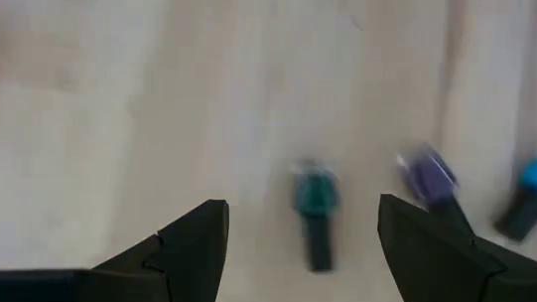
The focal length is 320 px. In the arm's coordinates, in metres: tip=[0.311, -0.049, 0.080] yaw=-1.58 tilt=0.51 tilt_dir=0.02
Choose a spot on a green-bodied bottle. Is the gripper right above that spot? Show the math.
Green-bodied bottle: pixel (316, 210)
Going straight down, the gripper lands at: (291, 203)
Offset right in the picture ≈ 0.014 m
Offset up in the picture ≈ -0.004 m
Picture right, in the arm's axes = (cos(yaw), sin(yaw)) = (cos(-1.58), sin(-1.58)) = (-0.009, -1.000)
Picture up, in the arm's axes = (-sin(yaw), cos(yaw)) = (1.000, -0.009)
Move = offset right × picture right + offset up × picture up = 0.014 × (-0.009, -1.000) + (-0.004) × (1.000, -0.009) = (-0.004, -0.014) m
Target = tip + move = (0.311, -0.049) + (-0.004, -0.014) = (0.307, -0.063) m
Distance to move = √((-0.004)² + (-0.014)²) = 0.015 m
Lined up (within 0.02 m)? 0.015 < 0.02, so yes
